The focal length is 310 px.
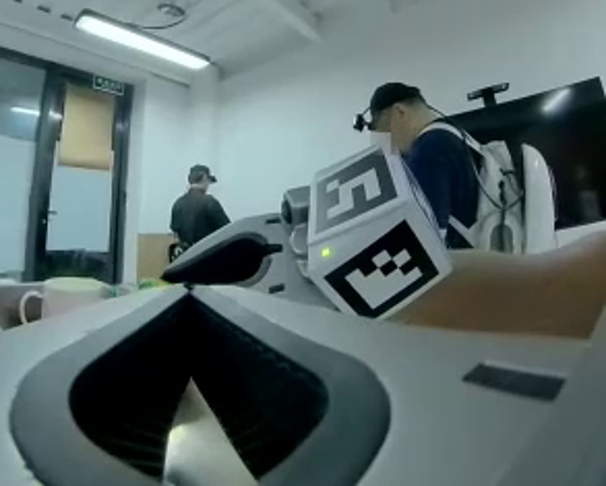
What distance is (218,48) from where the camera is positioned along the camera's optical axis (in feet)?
8.96

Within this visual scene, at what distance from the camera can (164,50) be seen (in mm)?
1710

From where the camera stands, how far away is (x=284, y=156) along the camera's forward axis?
2885mm

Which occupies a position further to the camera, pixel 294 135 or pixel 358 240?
pixel 294 135

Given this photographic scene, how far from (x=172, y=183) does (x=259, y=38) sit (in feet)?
5.81

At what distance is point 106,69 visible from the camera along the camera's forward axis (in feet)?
7.36

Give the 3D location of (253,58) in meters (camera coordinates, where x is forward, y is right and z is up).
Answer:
(2.948, -0.444, 1.948)

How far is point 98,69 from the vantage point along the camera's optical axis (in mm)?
2196

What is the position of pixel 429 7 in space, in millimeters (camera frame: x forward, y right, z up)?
(2114, 1169, 1754)

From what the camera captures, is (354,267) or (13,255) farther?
(13,255)

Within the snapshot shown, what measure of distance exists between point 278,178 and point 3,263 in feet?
8.53

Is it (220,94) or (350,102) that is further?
(220,94)

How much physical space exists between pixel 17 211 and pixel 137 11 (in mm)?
2088

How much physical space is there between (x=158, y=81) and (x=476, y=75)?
115.38 inches

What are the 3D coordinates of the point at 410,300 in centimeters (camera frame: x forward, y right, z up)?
(19.9, 6.3, -3.5)

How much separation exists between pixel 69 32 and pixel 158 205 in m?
1.91

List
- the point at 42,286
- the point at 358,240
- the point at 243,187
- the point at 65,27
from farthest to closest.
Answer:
the point at 243,187, the point at 65,27, the point at 42,286, the point at 358,240

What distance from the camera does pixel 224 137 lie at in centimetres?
321.4

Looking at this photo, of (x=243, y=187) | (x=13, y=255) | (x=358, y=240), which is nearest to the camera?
(x=358, y=240)

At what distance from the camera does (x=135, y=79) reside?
2540 millimetres

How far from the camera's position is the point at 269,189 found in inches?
117.44

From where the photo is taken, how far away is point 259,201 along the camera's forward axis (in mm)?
3048

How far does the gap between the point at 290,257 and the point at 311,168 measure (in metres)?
2.64
